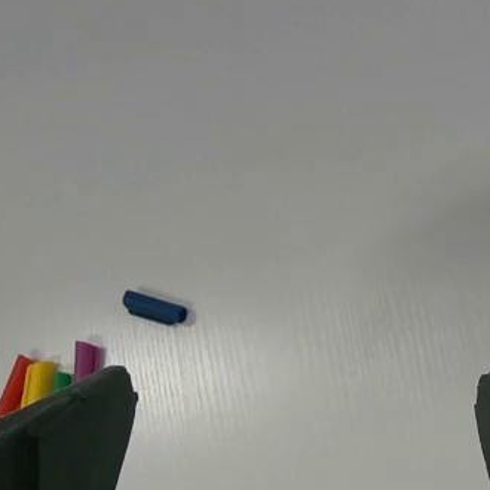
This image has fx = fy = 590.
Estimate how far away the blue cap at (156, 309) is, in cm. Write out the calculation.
True span ≈ 4.3 cm
Edges: (123, 299), (186, 319)
Apparent span = √((186 - 123)² + (319 - 299)²) = 66 px
Distance = focal length · true span / apparent span = 590 · 4.3 / 66 = 38.4 cm
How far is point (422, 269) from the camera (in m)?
0.328
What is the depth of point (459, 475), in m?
0.296
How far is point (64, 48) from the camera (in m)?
0.444
